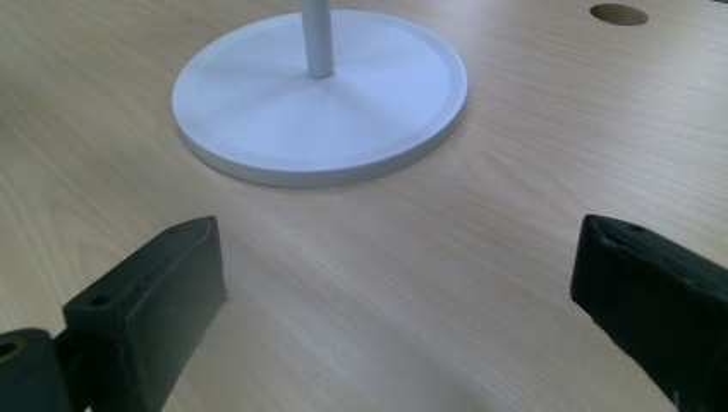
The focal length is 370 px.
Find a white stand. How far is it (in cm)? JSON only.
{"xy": [294, 124], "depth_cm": 23.1}
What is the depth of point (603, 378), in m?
0.140
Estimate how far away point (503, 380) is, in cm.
14.0
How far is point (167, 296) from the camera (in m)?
0.067
